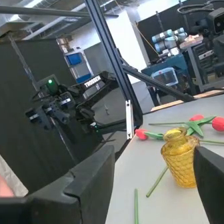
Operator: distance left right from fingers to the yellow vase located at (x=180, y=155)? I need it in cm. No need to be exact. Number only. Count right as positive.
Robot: 7
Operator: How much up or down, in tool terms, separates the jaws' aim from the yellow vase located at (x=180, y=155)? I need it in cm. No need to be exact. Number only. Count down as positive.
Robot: 13
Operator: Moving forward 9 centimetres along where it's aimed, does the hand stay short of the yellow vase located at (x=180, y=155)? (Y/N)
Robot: Y
